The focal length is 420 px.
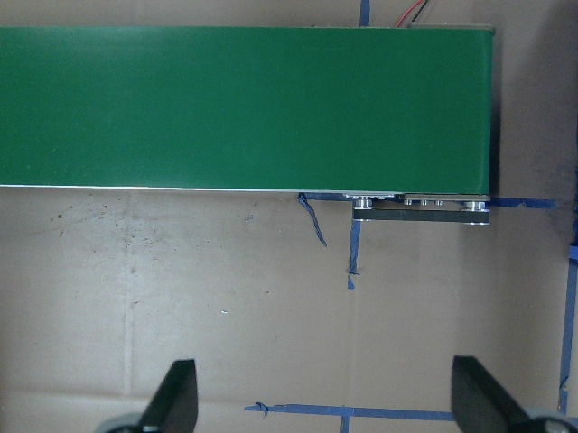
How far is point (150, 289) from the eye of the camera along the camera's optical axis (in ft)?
1.540

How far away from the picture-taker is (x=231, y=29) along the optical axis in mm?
383

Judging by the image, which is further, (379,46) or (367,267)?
(367,267)

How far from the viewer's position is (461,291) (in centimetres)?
45.9

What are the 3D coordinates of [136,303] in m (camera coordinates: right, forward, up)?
(-0.173, 0.471, -0.098)

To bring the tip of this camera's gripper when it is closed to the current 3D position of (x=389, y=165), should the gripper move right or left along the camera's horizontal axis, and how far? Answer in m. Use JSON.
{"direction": "right", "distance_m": 0.079}

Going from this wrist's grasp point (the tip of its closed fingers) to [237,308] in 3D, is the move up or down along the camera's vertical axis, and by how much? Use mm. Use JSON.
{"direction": "down", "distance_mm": 44}

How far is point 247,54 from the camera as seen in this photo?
0.385 meters

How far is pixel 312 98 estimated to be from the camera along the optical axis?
0.385m

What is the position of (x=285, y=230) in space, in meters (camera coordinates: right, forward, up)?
(-0.006, 0.462, -0.015)

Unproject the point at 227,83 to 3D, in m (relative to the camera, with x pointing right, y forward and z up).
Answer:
(-0.059, 0.387, 0.123)

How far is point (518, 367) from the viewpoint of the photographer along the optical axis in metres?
0.461

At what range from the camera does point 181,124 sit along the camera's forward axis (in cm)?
38.9

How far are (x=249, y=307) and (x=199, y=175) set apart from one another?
16.5cm

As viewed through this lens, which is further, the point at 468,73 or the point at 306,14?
the point at 306,14

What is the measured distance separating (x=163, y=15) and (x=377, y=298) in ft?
1.271

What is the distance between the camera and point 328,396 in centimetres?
46.9

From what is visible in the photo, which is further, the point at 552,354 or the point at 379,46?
the point at 552,354

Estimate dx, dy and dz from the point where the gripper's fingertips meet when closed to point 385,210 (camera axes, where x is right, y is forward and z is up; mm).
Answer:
(78, 242, 63)

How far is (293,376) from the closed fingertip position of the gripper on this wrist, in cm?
33.2

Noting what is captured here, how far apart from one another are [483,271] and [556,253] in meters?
0.081

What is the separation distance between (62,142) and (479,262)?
1.444ft

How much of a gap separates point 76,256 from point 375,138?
349 mm

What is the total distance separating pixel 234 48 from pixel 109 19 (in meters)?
0.174

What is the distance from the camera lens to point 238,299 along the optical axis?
18.40 inches
